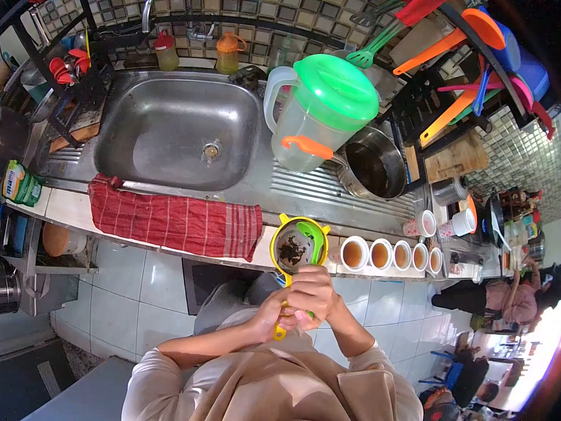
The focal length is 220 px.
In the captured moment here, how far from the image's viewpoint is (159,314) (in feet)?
3.478

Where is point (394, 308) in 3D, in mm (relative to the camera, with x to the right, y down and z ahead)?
(994, 804, 1507)

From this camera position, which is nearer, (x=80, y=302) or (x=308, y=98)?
(x=308, y=98)

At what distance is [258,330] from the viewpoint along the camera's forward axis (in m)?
0.287

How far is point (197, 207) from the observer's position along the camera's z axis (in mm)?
436

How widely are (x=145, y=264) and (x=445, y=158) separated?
153.2 centimetres

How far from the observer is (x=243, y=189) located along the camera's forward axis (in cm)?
49.5

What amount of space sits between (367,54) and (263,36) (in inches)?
14.88

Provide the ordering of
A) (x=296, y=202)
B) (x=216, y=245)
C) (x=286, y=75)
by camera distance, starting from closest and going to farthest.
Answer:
(x=286, y=75) < (x=216, y=245) < (x=296, y=202)

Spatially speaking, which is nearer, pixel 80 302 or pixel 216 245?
pixel 216 245

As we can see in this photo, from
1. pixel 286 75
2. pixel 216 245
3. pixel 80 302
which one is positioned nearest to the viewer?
pixel 286 75

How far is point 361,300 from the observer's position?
1.478m

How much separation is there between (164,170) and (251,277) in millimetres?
795

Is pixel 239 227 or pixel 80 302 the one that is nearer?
pixel 239 227

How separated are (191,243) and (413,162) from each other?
1.964 feet

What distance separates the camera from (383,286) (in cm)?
153.0

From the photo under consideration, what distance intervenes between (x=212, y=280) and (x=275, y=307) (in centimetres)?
99.6

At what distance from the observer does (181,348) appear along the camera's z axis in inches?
11.40

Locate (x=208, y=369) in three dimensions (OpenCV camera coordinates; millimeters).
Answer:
(-86, 208, 213)

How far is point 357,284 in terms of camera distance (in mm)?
1487

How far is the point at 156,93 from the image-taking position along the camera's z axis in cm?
57.2

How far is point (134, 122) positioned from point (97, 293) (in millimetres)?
1241

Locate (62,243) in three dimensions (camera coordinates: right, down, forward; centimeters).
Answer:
(-111.6, 16.6, 67.1)
